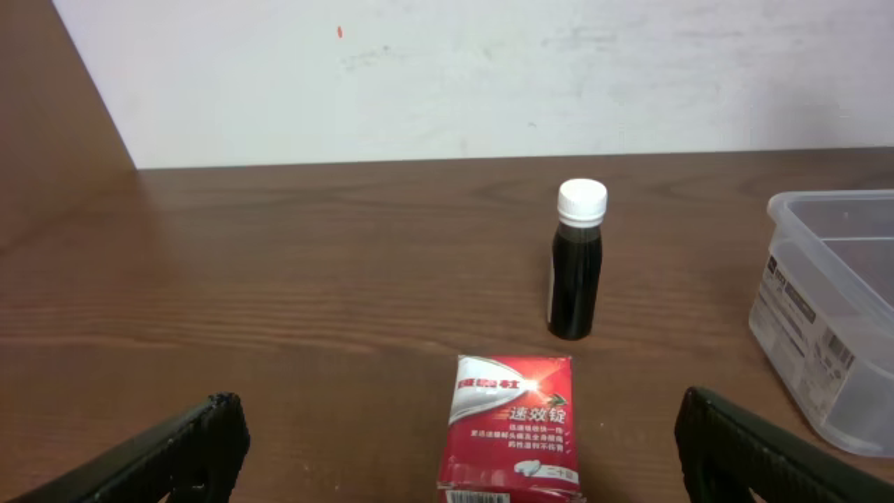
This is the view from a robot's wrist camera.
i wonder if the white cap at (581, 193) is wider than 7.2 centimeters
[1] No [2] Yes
[1]
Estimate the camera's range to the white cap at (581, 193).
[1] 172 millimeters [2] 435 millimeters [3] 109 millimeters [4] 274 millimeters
[4]
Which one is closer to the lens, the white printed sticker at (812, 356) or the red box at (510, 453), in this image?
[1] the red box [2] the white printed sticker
[1]
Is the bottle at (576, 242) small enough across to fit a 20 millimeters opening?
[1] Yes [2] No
[2]
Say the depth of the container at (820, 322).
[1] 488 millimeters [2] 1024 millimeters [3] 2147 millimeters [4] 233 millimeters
[4]
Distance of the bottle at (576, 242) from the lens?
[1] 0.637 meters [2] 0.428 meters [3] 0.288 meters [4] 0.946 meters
[3]
